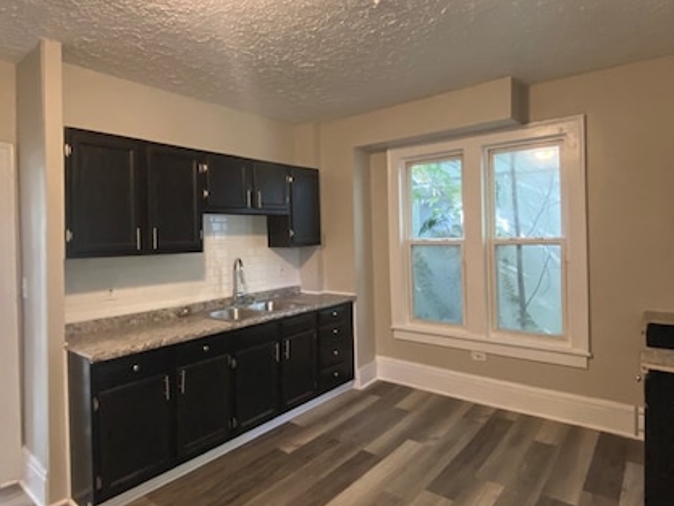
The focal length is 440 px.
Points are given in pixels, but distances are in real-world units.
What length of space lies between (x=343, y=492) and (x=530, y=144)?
9.56 feet

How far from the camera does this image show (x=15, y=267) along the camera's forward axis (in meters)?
2.65

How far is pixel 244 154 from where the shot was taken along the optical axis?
397 centimetres

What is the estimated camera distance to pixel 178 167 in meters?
3.06

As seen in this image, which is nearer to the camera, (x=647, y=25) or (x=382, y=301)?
(x=647, y=25)

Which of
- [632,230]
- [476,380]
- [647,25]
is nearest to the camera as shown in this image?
[647,25]

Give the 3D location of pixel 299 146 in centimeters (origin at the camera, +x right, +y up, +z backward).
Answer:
(-39, 112, -452)

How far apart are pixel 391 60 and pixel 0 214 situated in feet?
8.70

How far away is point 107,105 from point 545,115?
326cm

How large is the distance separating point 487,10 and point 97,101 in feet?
8.23

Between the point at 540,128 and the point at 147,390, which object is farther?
the point at 540,128

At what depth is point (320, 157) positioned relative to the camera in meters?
4.48

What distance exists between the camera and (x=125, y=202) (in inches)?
109

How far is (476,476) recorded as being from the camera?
283 centimetres

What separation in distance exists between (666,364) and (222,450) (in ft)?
8.62

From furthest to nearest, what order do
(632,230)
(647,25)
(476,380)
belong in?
(476,380), (632,230), (647,25)

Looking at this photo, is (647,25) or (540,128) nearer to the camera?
(647,25)

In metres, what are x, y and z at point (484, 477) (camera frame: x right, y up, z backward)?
(0.90, -1.38, -2.81)

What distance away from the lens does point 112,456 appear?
7.98 feet

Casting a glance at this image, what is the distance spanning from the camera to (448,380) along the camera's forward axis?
4.11m

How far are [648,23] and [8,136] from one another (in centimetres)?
383

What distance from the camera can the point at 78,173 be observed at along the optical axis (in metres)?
2.53

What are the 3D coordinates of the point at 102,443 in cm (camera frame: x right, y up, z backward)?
(-129, -104, -240)
